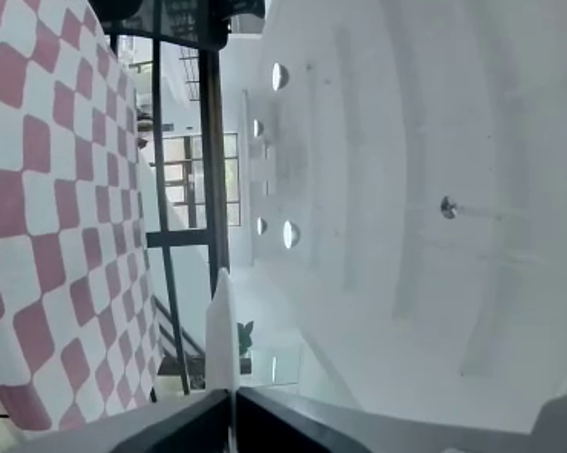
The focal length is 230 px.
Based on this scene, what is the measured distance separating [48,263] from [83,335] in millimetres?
161

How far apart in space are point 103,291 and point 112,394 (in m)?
0.248

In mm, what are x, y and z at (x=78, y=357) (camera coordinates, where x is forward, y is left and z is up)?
(260, 355, -220)

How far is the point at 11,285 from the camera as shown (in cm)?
15.7

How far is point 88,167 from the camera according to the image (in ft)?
1.274

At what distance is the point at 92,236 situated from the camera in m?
0.384

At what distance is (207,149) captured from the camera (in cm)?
84.7

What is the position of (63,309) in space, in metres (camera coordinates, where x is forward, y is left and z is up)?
(0.253, 0.356, -0.122)

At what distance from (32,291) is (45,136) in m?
0.253

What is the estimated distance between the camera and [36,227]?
0.221 meters

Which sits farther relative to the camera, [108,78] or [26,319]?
[108,78]

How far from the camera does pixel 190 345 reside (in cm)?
240.8

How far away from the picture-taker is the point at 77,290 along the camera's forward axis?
30.1 centimetres

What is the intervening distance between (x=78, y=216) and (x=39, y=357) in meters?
0.273

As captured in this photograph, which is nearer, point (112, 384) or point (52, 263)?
point (52, 263)

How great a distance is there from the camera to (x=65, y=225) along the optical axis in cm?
29.5

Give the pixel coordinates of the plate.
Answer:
(222, 337)

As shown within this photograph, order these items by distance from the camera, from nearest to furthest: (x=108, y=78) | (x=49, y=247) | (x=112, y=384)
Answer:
1. (x=49, y=247)
2. (x=112, y=384)
3. (x=108, y=78)
